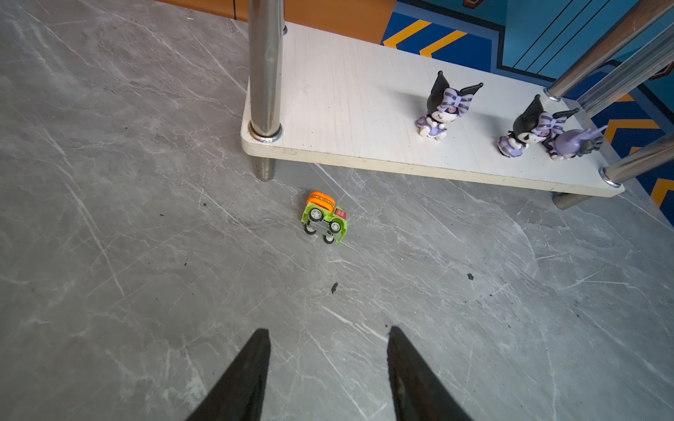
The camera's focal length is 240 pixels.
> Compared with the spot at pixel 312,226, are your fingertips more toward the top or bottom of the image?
Bottom.
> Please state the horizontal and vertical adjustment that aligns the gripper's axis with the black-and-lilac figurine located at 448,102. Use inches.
Right 4.7 in; up 2.7 in.
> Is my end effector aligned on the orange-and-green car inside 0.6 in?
No.
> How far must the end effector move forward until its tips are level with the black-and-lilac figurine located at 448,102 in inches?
7.2 in.
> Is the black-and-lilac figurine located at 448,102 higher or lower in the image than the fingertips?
Higher.
